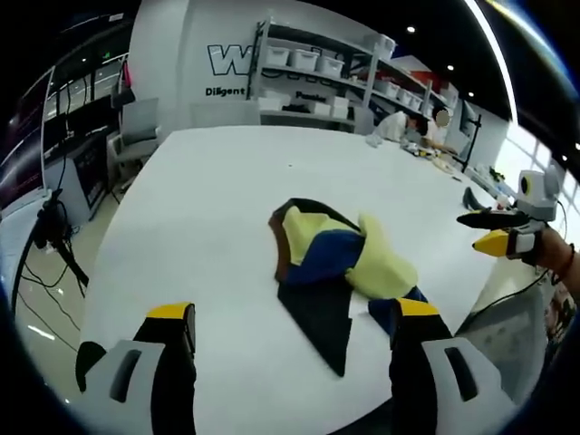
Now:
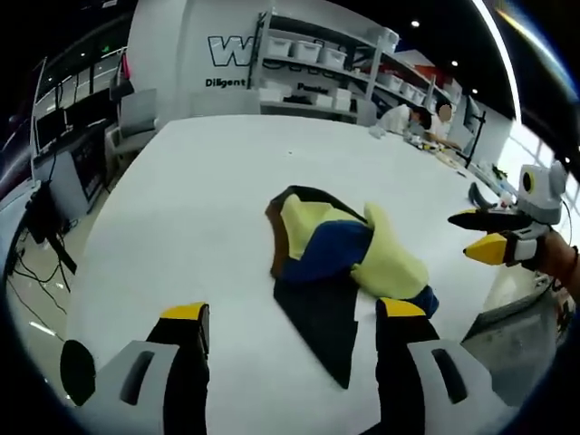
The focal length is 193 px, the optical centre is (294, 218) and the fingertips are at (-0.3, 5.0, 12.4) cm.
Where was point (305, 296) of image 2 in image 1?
[305, 297]
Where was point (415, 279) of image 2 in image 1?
[403, 281]
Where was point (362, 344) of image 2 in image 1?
[357, 339]
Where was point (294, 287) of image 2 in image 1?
[295, 289]
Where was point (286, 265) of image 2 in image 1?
[289, 270]
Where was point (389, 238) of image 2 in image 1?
[380, 245]
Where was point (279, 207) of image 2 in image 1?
[281, 218]
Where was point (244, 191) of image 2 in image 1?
[247, 203]
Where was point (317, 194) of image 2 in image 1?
[315, 205]
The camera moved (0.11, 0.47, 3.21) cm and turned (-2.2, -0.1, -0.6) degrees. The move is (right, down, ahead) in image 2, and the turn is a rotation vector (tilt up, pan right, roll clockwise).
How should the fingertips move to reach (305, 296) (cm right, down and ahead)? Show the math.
Same point in image 1: (305, 297)
Lens distortion: small
With the camera's turn undone = (305, 297) rotated by (2.2, 0.1, 0.6) degrees = (304, 289)
Shift in y = 289 - 296 = -7 px, too small to triangulate
Estimated depth ~ 20.7 cm
Right of the camera ~ 1.2 cm
Down from the camera ~ 9.0 cm
Offset = (right, down, depth) - fingertips = (1.2, 9.0, 20.7) - (-0.3, 5.0, 12.4) = (1.5, 4.0, 8.3) cm
Would the fingertips close on that exact spot? no
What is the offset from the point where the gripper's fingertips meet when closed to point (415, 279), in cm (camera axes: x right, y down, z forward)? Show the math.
Same point in image 1: (403, 281)
Lens distortion: too large to triangulate
Estimated depth ~ 21.2 cm
Right of the camera ~ 16.3 cm
Down from the camera ~ 8.3 cm
Offset = (right, down, depth) - fingertips = (16.3, 8.3, 21.2) - (-0.3, 5.0, 12.4) = (16.6, 3.3, 8.8) cm
Would the fingertips close on that exact spot? no
